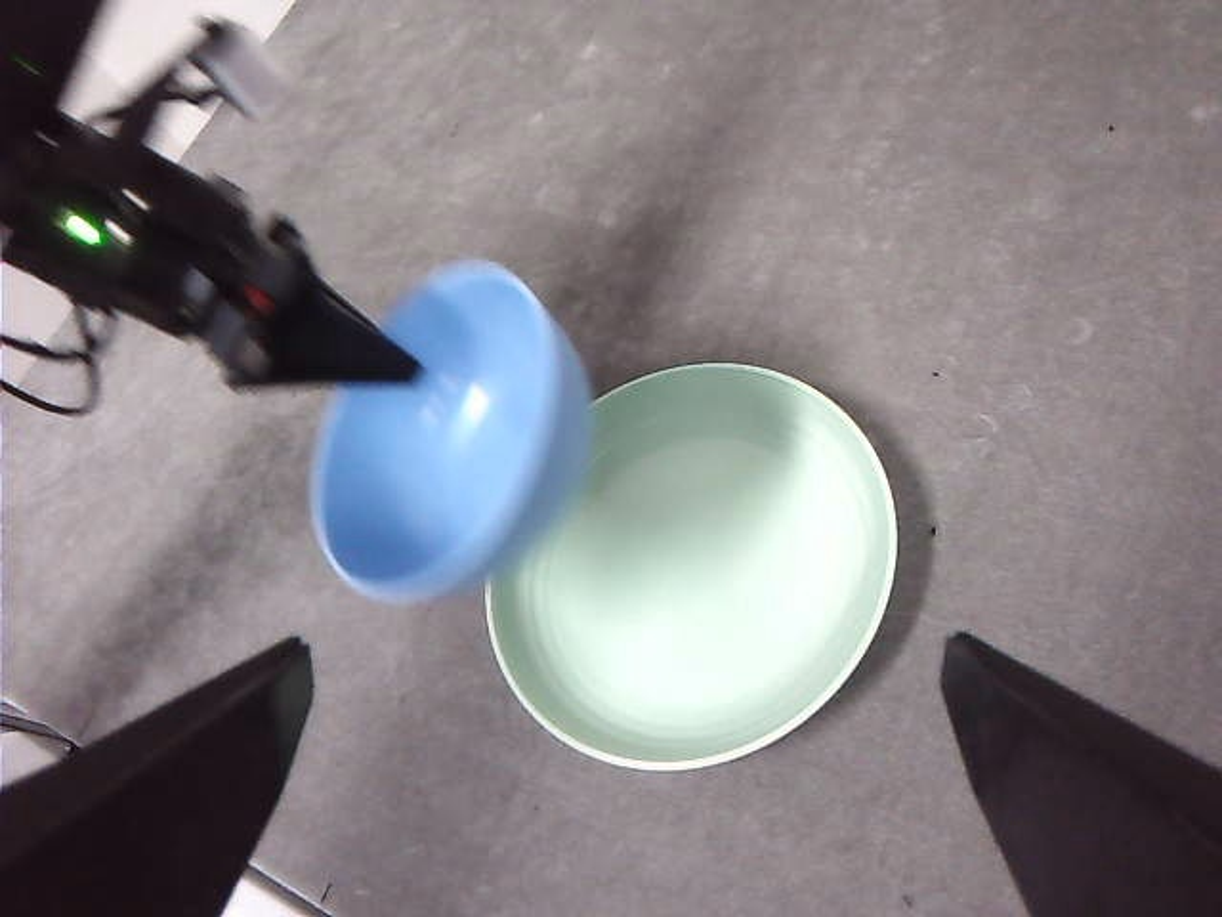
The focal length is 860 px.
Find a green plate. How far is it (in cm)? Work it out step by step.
Location: (697, 606)
Edge pixels: (595, 758), (811, 388)
Size in pixels = √((811 − 595)² + (758 − 388)²) = 428 px
Actual size ≈ 19.3 cm
Distance from the camera = focal length × actual size ÷ size in pixels = 860 × 19.3 ÷ 428 = 38.8 cm
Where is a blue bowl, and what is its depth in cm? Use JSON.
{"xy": [443, 469], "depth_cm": 42.9}
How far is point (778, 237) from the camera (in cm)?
49.1
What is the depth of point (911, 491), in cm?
39.2
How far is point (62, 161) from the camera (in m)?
0.308
